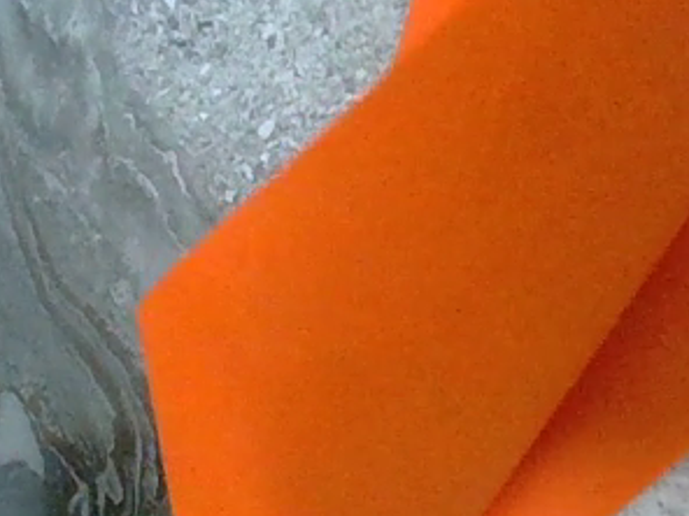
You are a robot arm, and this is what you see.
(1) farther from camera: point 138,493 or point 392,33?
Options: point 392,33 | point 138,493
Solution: point 138,493
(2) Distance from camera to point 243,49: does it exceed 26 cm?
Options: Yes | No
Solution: No
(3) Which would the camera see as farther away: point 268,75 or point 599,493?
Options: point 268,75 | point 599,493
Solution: point 268,75
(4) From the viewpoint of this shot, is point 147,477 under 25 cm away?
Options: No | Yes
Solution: Yes
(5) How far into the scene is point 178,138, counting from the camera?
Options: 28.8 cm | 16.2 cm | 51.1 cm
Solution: 16.2 cm
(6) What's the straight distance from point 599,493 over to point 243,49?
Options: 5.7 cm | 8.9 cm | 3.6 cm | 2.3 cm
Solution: 8.9 cm
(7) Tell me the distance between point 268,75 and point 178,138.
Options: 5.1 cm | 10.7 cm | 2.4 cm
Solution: 2.4 cm
